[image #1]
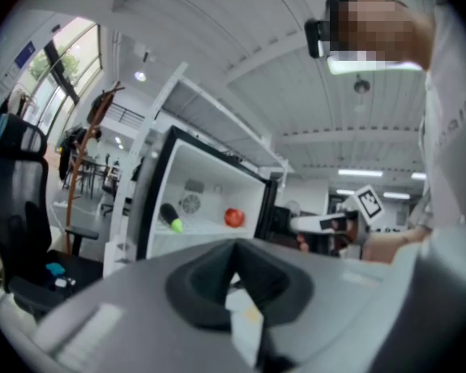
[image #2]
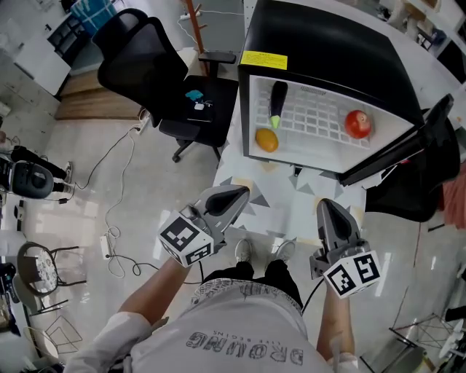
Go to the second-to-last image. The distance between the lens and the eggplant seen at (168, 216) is 0.3m.
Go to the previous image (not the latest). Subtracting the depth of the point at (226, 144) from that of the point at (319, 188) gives 2.7m.
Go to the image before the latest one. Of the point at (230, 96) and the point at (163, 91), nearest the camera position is the point at (163, 91).
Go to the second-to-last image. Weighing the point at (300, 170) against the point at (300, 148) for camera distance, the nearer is the point at (300, 148).
